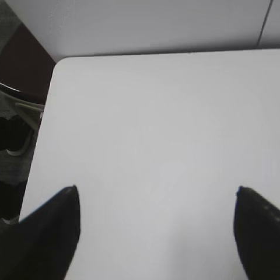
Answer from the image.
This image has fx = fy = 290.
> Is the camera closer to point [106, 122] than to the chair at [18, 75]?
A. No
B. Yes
B.
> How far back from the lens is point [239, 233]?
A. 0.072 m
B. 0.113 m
B.
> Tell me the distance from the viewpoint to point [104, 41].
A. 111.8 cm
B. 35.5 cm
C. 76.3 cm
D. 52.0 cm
D.
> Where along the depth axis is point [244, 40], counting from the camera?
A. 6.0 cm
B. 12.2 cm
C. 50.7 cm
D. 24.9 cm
C.
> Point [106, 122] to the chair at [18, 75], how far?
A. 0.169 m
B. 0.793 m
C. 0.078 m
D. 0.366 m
D.
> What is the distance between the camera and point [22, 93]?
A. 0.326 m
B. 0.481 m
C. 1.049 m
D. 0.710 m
D.
